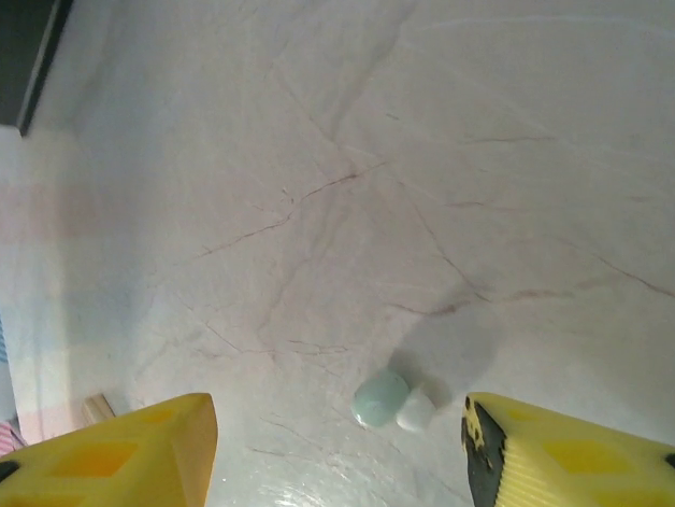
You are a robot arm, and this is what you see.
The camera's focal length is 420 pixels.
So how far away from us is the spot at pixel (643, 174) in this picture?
3.6 in
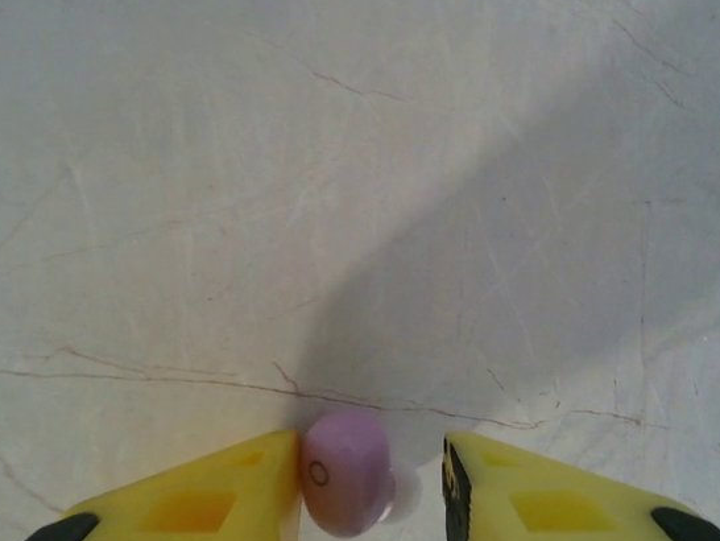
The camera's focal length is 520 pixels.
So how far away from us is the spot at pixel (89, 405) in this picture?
3.1 in
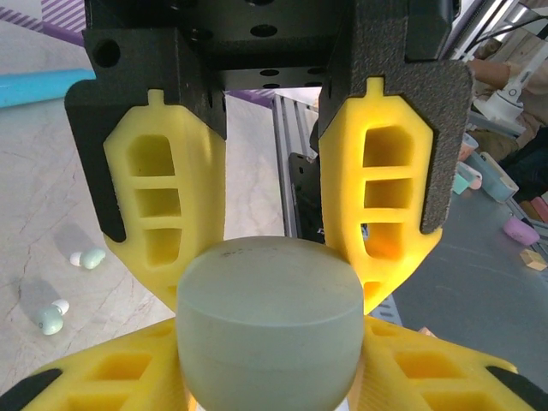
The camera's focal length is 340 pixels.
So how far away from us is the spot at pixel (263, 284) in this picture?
2.7 in
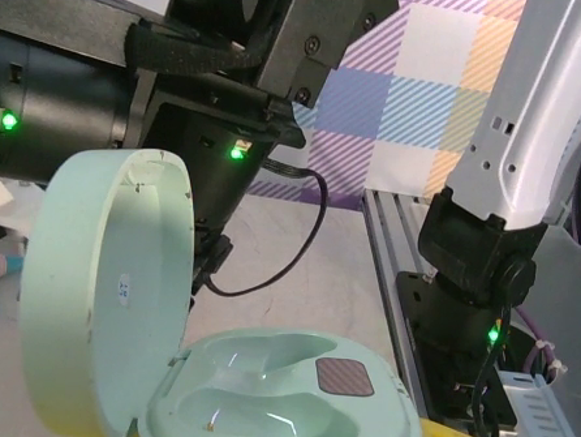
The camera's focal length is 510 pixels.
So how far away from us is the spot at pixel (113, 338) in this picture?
2.6 in
